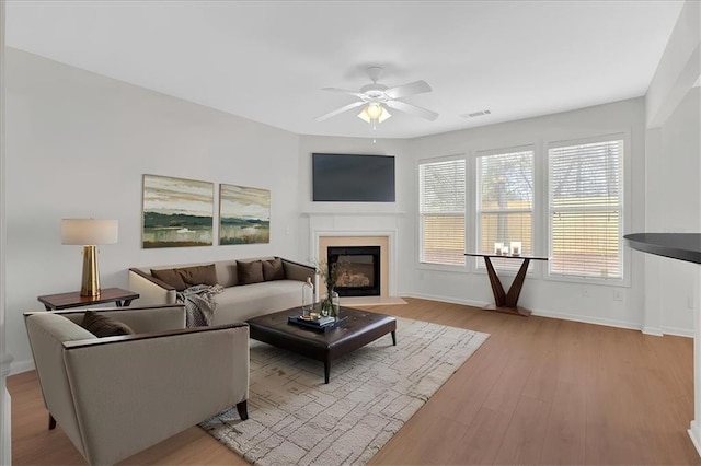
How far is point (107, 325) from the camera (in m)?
2.023
